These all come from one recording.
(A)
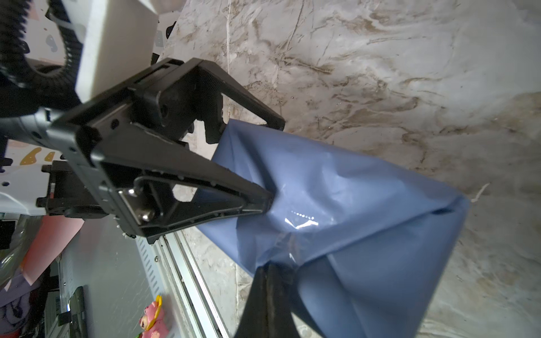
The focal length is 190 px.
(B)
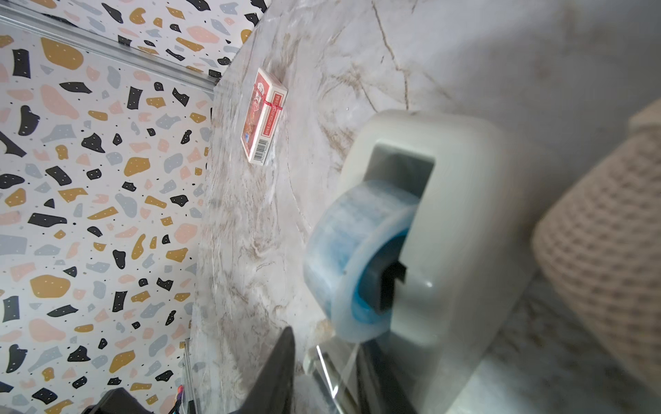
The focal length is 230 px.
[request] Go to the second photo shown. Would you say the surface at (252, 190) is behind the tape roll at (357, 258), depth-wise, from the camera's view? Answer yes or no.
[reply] Yes.
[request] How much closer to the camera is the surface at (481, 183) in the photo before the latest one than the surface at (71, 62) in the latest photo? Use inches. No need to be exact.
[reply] 15
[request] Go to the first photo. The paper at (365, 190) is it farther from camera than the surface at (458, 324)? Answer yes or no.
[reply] No.
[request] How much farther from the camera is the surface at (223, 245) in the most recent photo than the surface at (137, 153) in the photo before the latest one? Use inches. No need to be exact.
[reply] 13
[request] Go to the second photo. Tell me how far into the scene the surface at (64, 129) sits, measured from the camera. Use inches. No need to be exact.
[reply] 21
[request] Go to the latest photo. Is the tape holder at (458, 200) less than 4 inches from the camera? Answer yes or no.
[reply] Yes.
